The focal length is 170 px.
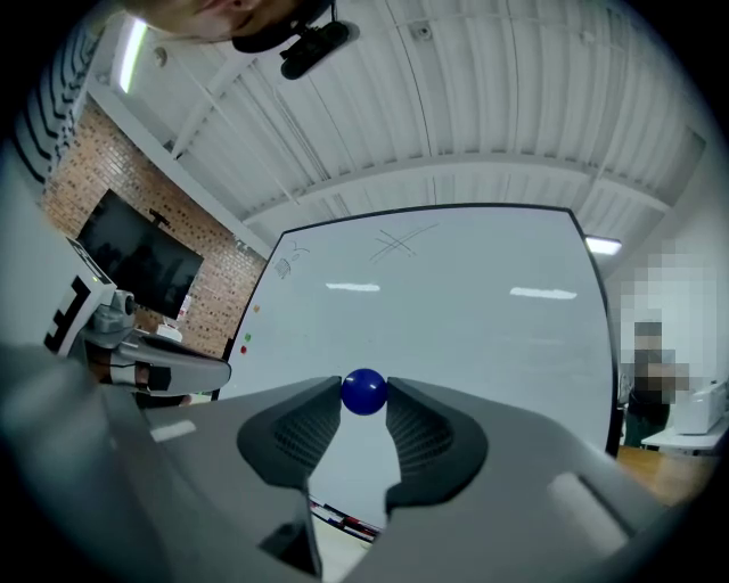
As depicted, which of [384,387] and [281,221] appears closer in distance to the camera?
[384,387]

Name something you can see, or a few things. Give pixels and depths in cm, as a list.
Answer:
- round blue magnet [366,391]: 10.2 cm
- whiteboard [455,296]: 41.3 cm

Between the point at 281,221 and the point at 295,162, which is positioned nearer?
the point at 295,162

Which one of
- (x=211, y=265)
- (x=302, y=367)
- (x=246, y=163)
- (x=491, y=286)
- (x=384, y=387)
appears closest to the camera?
(x=384, y=387)

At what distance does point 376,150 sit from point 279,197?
1.621m

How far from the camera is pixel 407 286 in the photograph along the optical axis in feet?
1.561

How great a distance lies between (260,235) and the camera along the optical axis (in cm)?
311.9

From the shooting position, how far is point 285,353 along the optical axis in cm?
51.2

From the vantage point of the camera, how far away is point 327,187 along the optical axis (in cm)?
198.0

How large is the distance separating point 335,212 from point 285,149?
1146mm

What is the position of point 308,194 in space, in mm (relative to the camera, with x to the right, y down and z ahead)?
(-785, -1302, 2095)

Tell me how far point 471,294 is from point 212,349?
136.93 inches

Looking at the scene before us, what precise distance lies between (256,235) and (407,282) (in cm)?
360.5

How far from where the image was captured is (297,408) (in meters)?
0.061

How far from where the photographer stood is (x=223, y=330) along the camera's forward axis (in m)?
2.426

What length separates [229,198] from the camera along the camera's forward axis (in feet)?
7.609

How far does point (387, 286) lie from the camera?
0.498 metres

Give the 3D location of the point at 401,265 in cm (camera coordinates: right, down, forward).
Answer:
(10.9, -7.4, 51.6)
